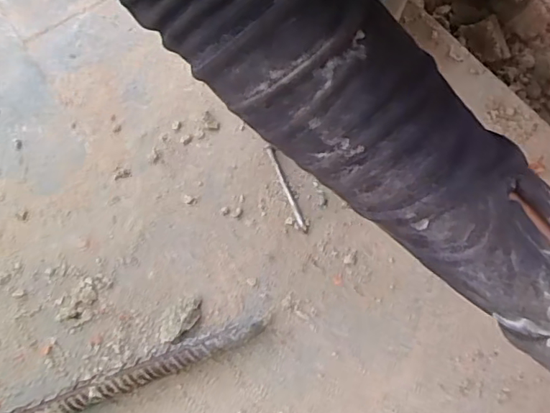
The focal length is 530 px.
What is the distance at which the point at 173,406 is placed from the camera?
13.49 inches

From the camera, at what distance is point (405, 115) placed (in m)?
0.194

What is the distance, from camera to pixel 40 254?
38.4cm

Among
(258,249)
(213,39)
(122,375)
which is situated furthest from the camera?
(258,249)

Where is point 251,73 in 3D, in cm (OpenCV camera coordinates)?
(-0.8, -4.9, 19.2)

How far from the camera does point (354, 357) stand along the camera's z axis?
34.4 centimetres

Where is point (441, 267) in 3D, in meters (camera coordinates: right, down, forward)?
(0.068, 0.025, 0.213)

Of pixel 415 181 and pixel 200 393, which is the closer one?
pixel 415 181

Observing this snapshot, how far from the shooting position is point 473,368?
33.3cm

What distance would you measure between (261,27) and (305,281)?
0.212 meters

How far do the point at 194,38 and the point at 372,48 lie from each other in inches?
2.63

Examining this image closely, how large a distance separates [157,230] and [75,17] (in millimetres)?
219

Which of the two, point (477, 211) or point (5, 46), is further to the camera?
point (5, 46)

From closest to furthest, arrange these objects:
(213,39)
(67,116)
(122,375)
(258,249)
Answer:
(213,39), (122,375), (258,249), (67,116)

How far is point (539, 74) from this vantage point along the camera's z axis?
1.495ft

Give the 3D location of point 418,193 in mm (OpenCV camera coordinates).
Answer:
(54, -5, 195)

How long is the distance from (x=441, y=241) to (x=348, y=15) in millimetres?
94

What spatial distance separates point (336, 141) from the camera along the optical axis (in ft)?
0.642

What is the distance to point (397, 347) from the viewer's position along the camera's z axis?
13.51 inches

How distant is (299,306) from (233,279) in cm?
4.9

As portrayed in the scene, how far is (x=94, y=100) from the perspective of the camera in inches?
16.91

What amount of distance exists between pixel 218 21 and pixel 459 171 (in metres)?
0.105

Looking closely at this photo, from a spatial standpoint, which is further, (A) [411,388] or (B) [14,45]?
(B) [14,45]
